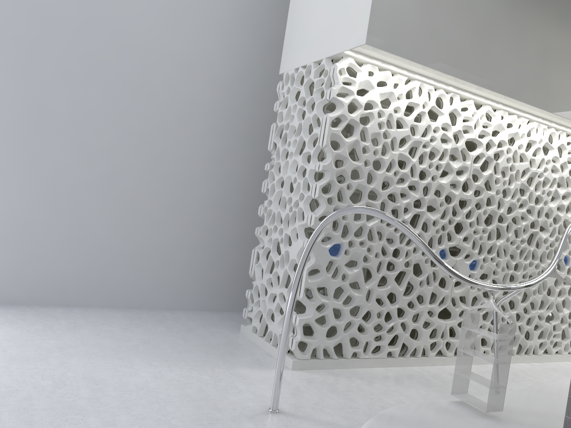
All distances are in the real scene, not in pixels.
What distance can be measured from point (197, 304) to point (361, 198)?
2.85 m

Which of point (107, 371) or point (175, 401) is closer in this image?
point (175, 401)

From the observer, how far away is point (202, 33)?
252 inches

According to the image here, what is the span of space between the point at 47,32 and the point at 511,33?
201 inches

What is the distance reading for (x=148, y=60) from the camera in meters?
6.11

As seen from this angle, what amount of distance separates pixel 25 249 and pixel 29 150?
44.5 inches

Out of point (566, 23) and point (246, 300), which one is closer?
point (566, 23)

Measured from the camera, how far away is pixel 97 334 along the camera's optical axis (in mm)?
5001

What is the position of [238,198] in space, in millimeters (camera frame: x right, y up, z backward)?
(-652, 220, -6844)

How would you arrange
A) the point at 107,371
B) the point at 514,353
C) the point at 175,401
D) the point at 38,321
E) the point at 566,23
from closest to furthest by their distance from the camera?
the point at 175,401 < the point at 107,371 < the point at 38,321 < the point at 566,23 < the point at 514,353

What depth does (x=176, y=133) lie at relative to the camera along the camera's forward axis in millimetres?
6359

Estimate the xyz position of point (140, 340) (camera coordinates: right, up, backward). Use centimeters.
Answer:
(-147, -129, -501)

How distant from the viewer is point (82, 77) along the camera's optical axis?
5776 mm

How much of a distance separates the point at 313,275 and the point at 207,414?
1.80 metres

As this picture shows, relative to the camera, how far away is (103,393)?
12.0 feet

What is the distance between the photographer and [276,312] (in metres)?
5.24

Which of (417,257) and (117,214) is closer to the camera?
(417,257)

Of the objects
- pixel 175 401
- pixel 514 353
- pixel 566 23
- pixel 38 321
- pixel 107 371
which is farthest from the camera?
pixel 514 353

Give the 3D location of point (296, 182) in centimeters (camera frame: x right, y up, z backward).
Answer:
(12, 33, -517)

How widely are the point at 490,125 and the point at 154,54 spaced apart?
4.18 meters

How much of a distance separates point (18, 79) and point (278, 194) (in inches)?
124

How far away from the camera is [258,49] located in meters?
6.81

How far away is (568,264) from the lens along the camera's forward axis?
22.5ft
